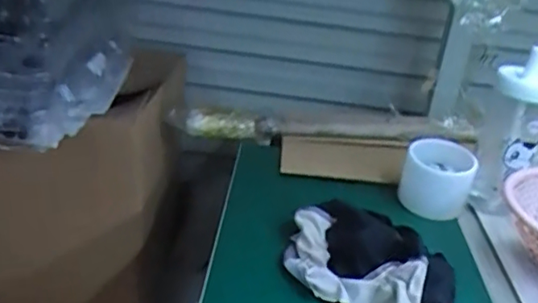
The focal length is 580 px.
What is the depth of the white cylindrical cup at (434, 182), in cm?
74.6
